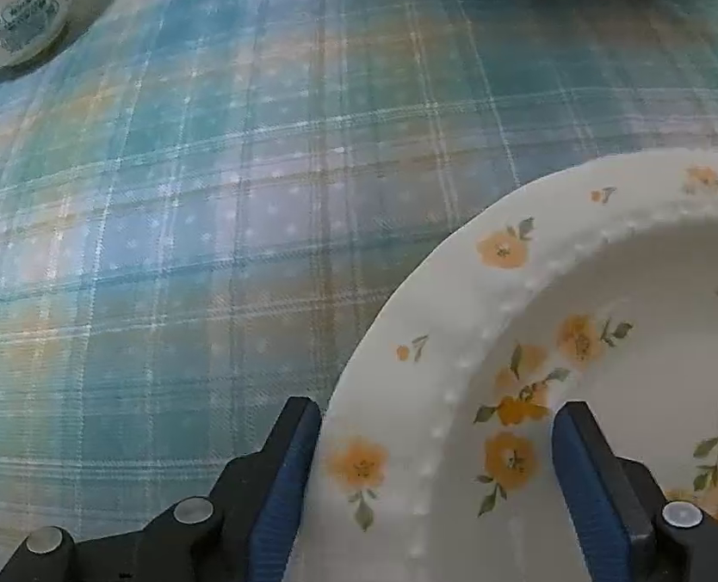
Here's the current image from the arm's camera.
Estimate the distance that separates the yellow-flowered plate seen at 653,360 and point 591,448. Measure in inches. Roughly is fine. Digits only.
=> 2
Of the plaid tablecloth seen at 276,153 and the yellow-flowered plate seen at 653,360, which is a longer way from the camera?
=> plaid tablecloth
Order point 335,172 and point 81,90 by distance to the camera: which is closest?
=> point 335,172
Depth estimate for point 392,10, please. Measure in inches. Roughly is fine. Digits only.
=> 9
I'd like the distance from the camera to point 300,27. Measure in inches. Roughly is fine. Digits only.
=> 9
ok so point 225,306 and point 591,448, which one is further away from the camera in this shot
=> point 225,306
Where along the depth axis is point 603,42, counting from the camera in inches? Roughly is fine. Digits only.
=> 8
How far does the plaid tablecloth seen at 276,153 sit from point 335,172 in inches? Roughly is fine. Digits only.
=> 1
